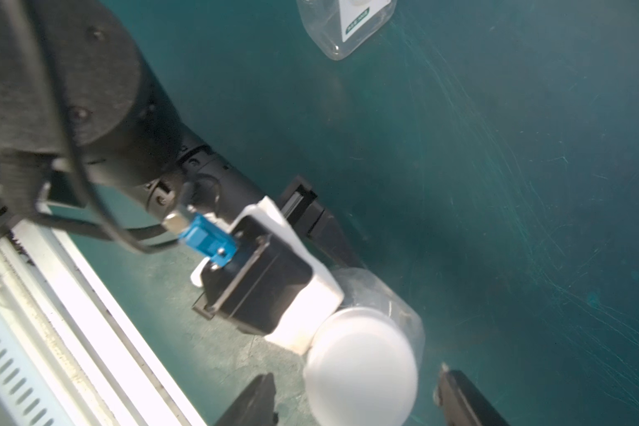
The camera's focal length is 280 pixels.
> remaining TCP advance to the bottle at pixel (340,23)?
23.7 cm
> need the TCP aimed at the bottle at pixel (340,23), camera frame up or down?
up
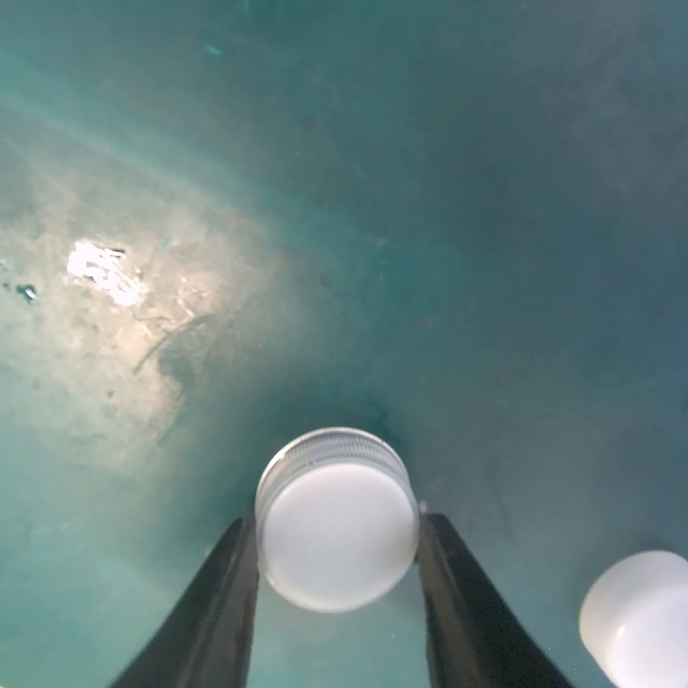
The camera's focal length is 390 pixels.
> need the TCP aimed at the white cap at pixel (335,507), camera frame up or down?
up
